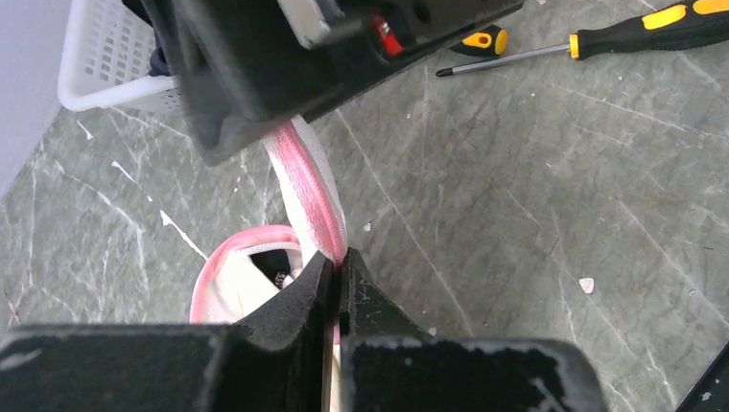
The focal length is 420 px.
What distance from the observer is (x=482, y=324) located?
11.17 inches

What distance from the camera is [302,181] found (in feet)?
0.390

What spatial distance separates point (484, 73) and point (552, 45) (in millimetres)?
51

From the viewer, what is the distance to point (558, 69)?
304 millimetres

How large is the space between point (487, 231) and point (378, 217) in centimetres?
8.5

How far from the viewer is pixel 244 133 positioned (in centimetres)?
10.9

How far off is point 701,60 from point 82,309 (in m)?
0.592

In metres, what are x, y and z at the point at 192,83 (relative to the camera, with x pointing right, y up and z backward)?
(-0.049, 0.035, -0.116)

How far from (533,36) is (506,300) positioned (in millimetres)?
201

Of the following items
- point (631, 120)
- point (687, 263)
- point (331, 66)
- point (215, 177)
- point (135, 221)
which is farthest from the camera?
point (135, 221)

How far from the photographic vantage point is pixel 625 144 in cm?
27.5

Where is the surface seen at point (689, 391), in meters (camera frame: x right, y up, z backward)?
(0.183, -0.105, -0.233)

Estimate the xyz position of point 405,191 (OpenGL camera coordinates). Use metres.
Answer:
(0.032, 0.012, -0.329)

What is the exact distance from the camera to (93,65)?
39.0cm

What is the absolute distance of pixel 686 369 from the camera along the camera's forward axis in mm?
236

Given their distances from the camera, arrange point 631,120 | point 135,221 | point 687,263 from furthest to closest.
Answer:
1. point 135,221
2. point 631,120
3. point 687,263

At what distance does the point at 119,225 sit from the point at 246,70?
0.431m

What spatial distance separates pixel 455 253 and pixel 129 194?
36.7cm

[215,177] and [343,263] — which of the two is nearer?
[343,263]

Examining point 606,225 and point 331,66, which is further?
point 606,225

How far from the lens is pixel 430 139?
331mm

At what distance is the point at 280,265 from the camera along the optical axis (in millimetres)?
266

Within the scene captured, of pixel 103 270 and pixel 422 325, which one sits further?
pixel 103 270
